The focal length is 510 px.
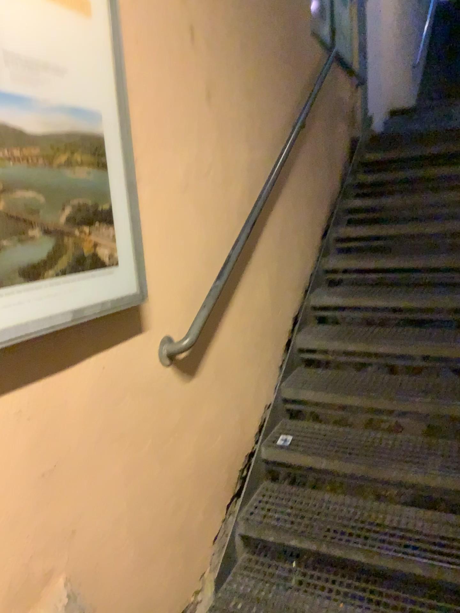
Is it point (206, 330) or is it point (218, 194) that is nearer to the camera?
point (206, 330)

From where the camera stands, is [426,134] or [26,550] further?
[426,134]

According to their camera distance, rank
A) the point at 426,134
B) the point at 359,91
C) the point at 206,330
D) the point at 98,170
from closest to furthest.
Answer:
the point at 98,170
the point at 206,330
the point at 426,134
the point at 359,91

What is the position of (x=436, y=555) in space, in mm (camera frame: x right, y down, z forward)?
(717, 886, 1758)

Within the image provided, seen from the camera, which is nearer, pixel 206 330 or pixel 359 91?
pixel 206 330

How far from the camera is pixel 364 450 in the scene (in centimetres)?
210

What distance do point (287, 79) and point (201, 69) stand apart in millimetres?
1010

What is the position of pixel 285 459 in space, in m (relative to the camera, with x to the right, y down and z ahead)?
(0.23, 0.65, 2.05)

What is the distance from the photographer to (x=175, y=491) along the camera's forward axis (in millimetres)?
1692

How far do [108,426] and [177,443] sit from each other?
377 millimetres

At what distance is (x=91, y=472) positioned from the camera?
1.33 meters

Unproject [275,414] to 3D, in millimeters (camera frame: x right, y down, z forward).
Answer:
(214, 525, 2328)

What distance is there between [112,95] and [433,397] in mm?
1731

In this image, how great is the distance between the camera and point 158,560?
5.31 ft

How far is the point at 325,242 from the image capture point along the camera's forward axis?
3.19 meters

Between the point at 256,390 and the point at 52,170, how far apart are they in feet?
4.76

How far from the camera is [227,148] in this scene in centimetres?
205

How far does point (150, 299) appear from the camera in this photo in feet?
5.11

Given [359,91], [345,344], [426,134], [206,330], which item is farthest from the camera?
[359,91]

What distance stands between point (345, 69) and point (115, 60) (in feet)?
9.87

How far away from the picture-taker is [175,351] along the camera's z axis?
5.44 ft

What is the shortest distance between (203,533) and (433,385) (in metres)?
1.14

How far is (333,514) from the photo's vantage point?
1.95m
